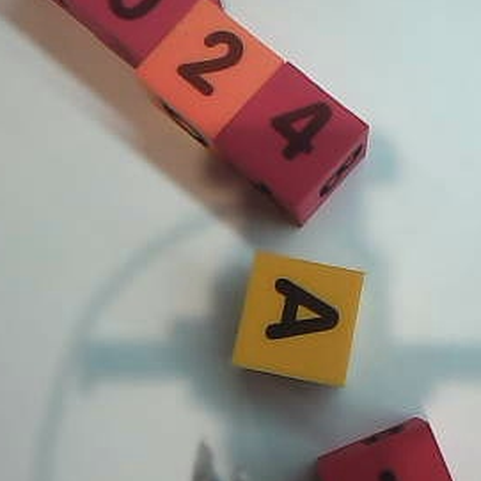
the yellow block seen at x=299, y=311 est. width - 4.8 centimeters.
